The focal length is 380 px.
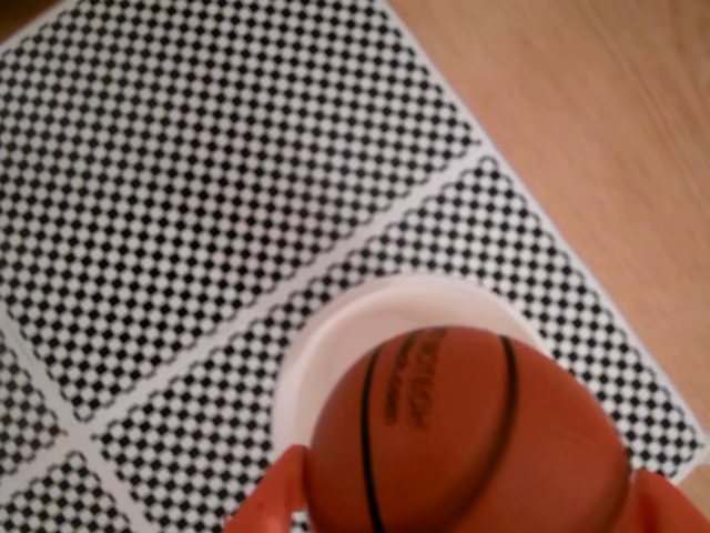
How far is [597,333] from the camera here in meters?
0.219

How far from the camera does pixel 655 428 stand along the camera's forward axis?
8.52 inches

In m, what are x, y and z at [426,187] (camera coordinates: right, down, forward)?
(0.042, -0.049, 0.222)

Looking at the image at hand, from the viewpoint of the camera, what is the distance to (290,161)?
0.724ft

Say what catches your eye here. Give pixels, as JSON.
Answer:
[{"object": "cup", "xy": [366, 302]}, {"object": "orange-brown basketball", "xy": [466, 426]}]

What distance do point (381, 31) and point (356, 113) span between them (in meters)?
0.052

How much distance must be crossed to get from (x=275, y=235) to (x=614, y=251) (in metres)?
0.194

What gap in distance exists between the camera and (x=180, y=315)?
0.700 ft

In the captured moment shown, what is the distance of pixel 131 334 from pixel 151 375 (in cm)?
2.5

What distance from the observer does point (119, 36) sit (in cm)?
22.0

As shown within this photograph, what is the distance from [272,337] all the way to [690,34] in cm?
31.8

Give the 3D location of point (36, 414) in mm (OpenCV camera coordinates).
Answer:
(-172, 78, 207)

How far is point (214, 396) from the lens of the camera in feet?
0.695

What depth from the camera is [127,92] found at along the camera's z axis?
0.219 m

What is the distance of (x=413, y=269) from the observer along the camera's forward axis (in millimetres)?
218
